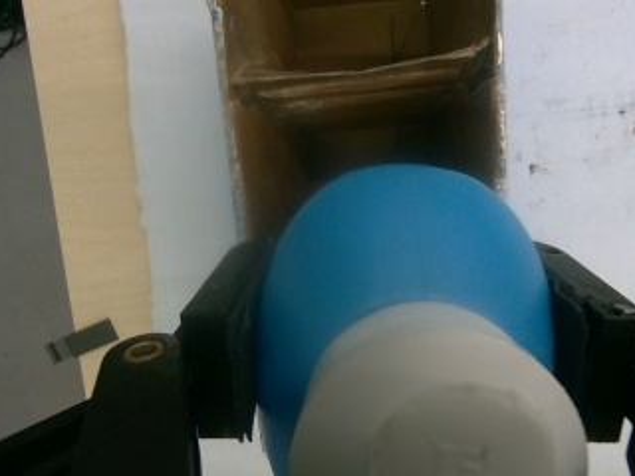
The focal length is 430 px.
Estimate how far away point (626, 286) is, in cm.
33.0
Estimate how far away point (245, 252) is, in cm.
9.8
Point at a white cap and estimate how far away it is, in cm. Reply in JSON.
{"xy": [435, 401], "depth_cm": 5.0}
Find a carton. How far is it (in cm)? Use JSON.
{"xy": [342, 108], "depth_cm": 23.6}
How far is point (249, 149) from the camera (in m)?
0.18
